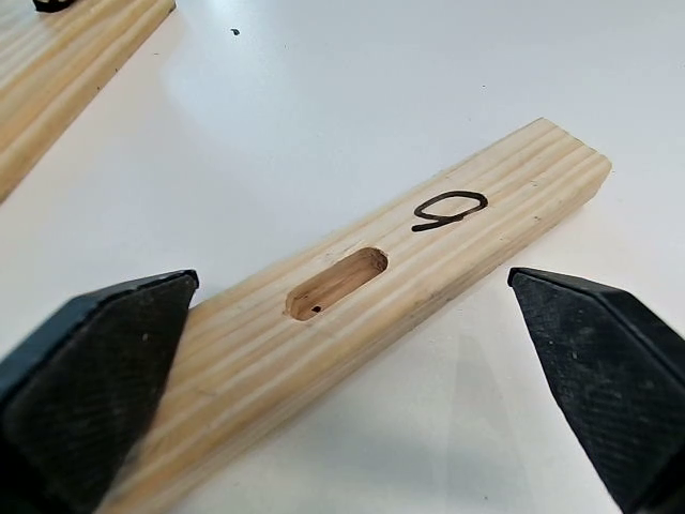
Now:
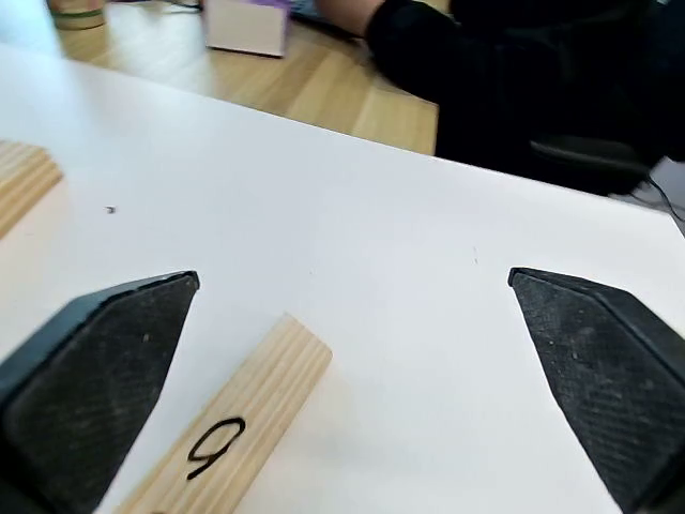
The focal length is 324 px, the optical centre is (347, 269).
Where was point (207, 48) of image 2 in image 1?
out of view
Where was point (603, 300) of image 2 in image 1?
on the gripper
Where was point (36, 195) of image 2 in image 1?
out of view
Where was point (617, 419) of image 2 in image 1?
on the gripper
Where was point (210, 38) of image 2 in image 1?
out of view
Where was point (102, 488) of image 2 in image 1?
on the gripper
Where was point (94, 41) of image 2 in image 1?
out of view
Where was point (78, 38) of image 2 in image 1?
out of view
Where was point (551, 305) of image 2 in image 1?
on the gripper
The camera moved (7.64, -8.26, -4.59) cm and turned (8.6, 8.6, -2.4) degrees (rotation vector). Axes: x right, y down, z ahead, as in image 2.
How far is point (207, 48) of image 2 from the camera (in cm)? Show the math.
Match in image 1: out of view, so can't triangulate
Depth ≈ 44.4 cm
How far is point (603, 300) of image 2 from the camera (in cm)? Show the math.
Match in image 1: it moves with the camera, so can't triangulate
Depth ≈ 6.5 cm
